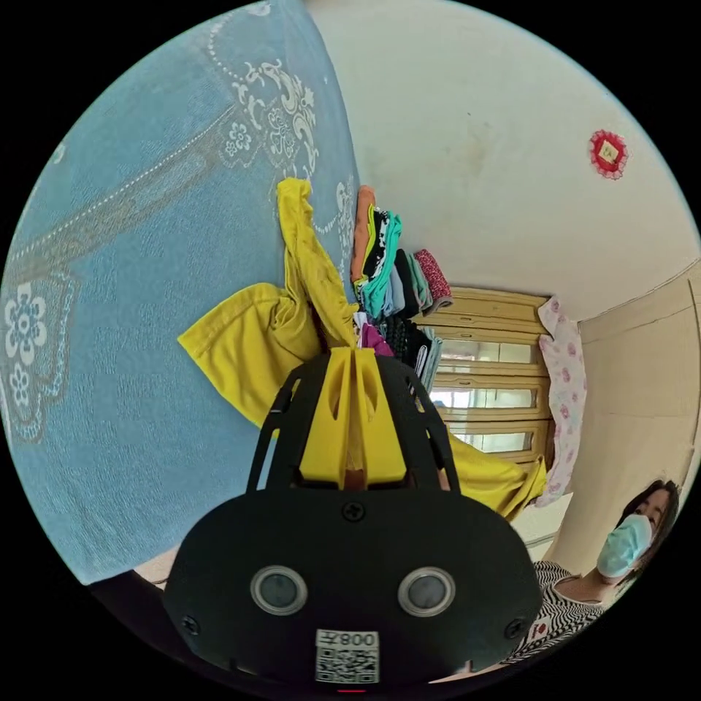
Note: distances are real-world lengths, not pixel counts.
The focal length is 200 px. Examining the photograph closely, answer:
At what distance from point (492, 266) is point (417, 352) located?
3.420 feet

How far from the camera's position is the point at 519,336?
4.763 ft

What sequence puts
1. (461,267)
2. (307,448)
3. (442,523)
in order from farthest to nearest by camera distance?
(461,267), (307,448), (442,523)

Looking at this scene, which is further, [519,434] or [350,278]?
[519,434]

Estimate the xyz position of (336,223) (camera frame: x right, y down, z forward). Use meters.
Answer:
(-0.043, -0.365, 0.494)

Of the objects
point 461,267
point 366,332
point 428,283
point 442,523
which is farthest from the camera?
point 461,267

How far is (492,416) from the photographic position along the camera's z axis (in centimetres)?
148.8

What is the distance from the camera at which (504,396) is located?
59.44 inches

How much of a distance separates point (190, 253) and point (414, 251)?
139.8 cm

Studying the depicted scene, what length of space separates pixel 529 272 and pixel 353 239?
1.523 m

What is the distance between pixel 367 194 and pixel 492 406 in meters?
1.798

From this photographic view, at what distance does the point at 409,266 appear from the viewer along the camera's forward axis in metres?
1.099

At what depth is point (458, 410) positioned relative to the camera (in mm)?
1550

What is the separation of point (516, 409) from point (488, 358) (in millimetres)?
545

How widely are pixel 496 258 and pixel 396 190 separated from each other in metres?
0.917

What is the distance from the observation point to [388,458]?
0.066 m

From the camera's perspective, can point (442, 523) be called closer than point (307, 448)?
Yes

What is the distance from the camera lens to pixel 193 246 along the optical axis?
0.119 m

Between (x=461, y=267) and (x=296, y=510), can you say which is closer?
(x=296, y=510)

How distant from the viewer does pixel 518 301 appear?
148.3 cm

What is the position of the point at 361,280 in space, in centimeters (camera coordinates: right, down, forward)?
(3.1, -25.5, 66.5)

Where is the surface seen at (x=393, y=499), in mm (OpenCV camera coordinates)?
(12, 40, 50)

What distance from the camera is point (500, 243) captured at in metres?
1.012
